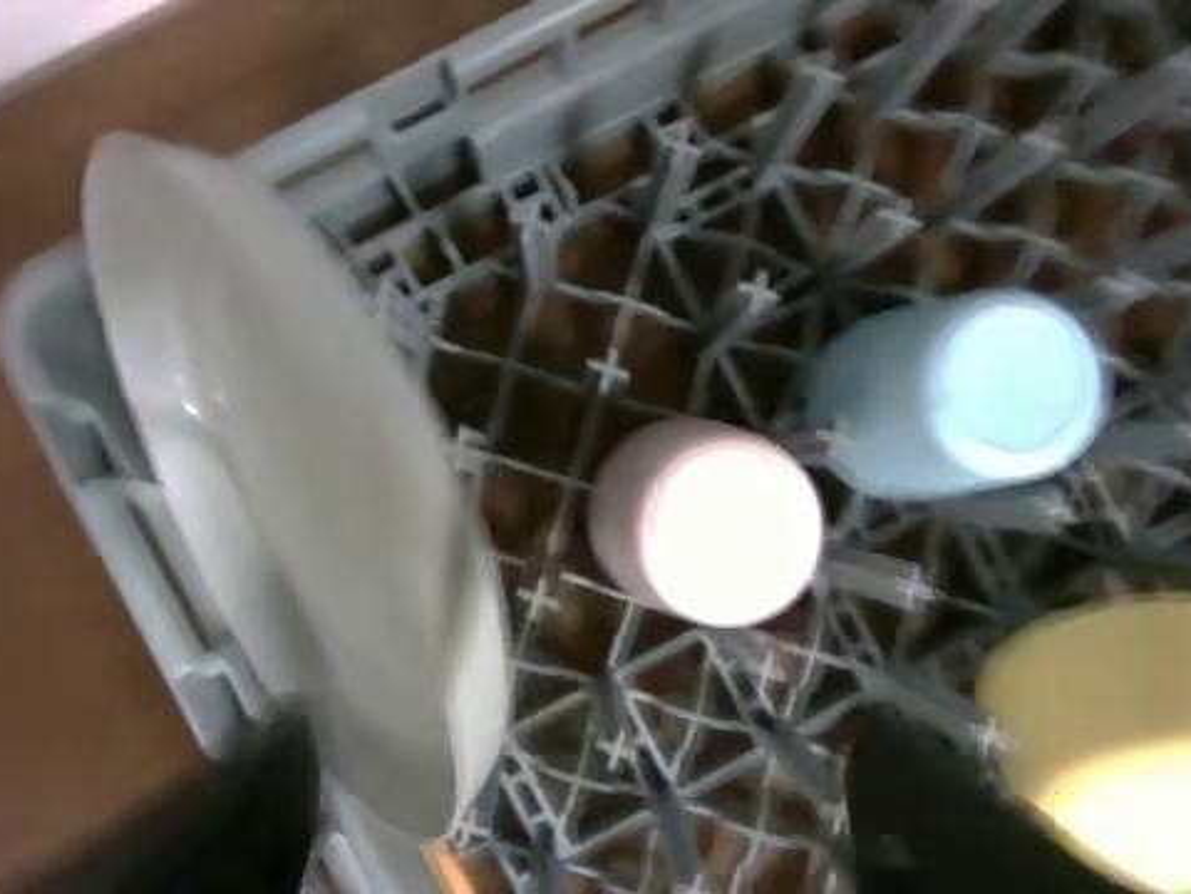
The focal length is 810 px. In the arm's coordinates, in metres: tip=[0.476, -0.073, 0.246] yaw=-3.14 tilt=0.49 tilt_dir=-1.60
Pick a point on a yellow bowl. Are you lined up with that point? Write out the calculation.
Yellow bowl: at (1177, 704)
Where the gripper would land: (564, 564)
Error right in the image ≈ 0.182 m
Error up in the image ≈ -0.032 m
Image right, in the arm's axes = (cos(yaw), sin(yaw)) = (cos(-3.14), sin(-3.14)) = (-1.000, -0.002)
Image up, in the arm's axes = (-sin(yaw), cos(yaw)) = (0.002, -1.000)
Move = error right × image right + error up × image up = 0.182 × (-1.000, -0.002) + (-0.032) × (0.002, -1.000) = (-0.182, 0.032) m
Target = tip + move = (0.476, -0.073) + (-0.182, 0.032) = (0.294, -0.041) m
Distance to move = √((-0.182)² + 0.032²) = 0.185 m
Lined up (within 0.02 m)? 0.185 ≥ 0.02, so no
